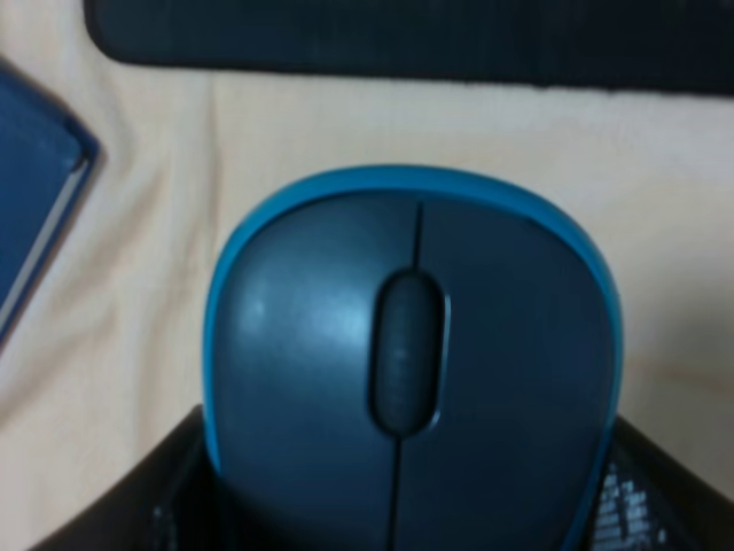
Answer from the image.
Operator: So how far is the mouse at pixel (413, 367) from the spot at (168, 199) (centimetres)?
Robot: 23.0 centimetres.
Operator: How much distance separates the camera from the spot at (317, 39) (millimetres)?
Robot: 270 millimetres.
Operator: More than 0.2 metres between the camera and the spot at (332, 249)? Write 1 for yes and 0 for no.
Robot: 0
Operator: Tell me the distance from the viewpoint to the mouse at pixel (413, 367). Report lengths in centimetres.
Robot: 9.2 centimetres.
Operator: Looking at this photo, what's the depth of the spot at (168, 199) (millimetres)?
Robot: 298 millimetres.
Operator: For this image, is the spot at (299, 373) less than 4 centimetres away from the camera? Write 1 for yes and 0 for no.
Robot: 0
